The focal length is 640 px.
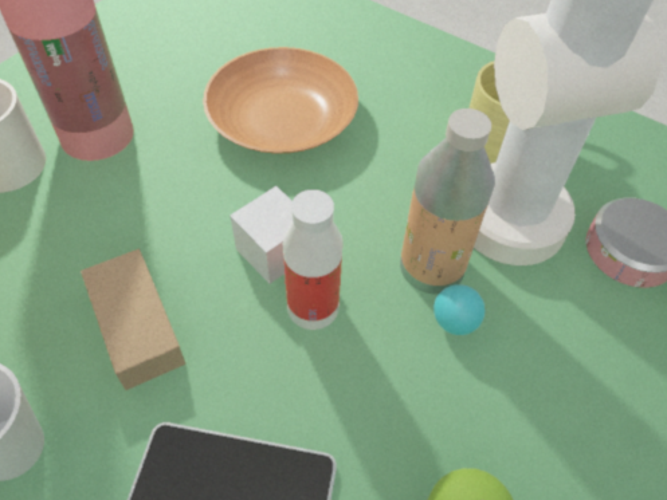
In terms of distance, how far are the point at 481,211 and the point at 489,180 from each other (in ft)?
0.09

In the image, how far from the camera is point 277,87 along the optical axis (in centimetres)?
72.8

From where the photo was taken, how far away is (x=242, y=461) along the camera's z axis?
0.49 m

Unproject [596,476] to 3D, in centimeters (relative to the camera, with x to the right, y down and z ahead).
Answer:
(20.0, 17.2, 49.3)

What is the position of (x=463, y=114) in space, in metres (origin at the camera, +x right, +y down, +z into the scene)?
(0.093, -0.097, 0.453)

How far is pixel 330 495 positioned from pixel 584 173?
41.9cm

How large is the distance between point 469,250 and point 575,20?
0.656 ft

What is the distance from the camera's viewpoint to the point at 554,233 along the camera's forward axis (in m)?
0.58

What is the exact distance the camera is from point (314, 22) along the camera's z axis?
31.77 inches

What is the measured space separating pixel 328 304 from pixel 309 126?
24.3 centimetres

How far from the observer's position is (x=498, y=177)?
565 mm

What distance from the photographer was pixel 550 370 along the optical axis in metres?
0.54

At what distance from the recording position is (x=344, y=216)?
630 millimetres

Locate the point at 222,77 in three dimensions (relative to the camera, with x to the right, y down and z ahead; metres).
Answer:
(-0.122, -0.190, 0.702)

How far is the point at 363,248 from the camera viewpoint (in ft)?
2.00

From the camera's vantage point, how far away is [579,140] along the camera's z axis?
49.8 cm
